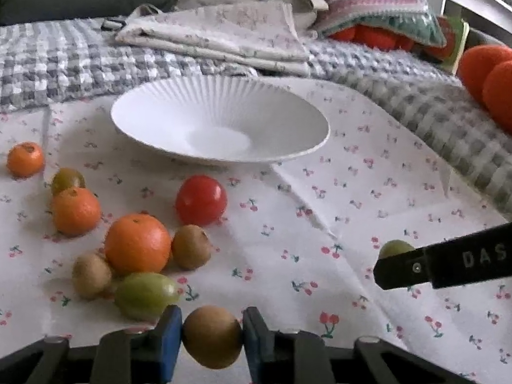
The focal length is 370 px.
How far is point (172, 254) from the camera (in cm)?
23.8
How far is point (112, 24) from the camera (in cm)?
63.7
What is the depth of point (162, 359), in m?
0.098
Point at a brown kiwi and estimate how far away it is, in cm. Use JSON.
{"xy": [213, 337], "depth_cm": 12.7}
